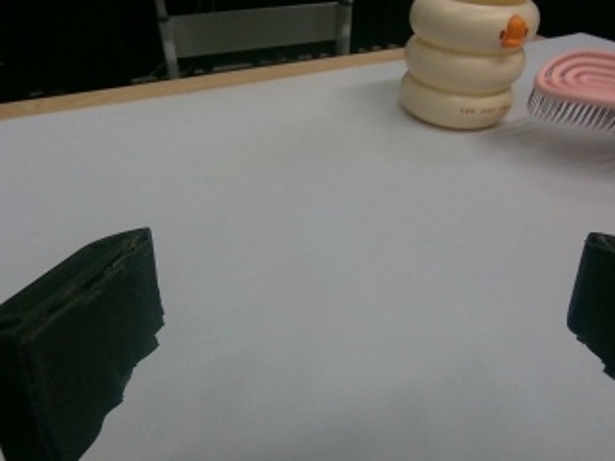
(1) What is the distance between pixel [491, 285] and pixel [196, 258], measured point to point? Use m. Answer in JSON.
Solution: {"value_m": 0.163}
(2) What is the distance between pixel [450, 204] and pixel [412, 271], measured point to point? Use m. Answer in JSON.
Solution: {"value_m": 0.075}
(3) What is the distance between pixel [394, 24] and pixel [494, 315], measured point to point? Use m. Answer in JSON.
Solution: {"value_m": 2.522}
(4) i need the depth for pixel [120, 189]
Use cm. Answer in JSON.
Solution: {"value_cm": 29.0}
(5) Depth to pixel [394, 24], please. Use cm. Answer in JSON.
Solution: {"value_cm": 237.0}
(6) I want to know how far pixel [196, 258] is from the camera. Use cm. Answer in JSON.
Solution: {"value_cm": 23.9}
